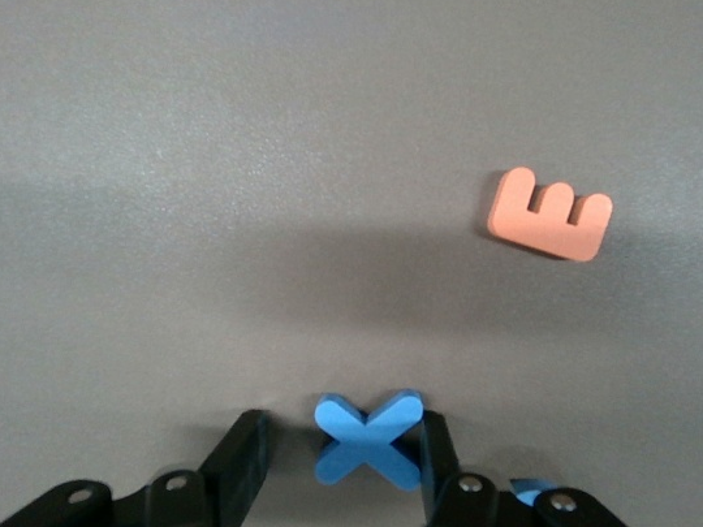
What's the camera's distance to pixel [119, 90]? 149mm
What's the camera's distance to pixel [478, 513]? 103mm
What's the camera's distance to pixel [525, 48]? 145mm
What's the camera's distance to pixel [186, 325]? 155mm
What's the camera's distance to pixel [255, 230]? 152mm
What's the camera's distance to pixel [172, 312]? 154mm
